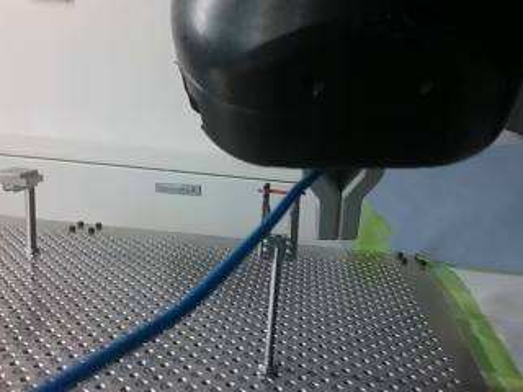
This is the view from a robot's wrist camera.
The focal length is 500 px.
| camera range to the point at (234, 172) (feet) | 4.3 |
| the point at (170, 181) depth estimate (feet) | 4.3 |
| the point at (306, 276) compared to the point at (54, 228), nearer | point at (306, 276) |
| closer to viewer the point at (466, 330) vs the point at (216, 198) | point at (466, 330) |
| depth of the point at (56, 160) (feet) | 4.3 |
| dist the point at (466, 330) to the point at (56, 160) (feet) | 3.6 |
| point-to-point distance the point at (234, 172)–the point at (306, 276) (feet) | 2.2 |
